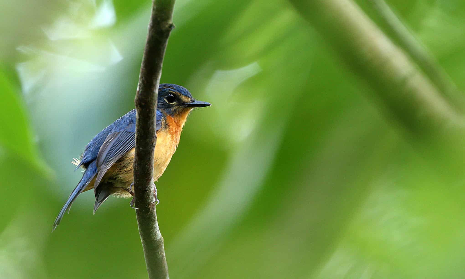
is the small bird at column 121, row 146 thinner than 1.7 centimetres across no
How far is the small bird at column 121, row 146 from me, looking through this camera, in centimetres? approx. 39.7 centimetres
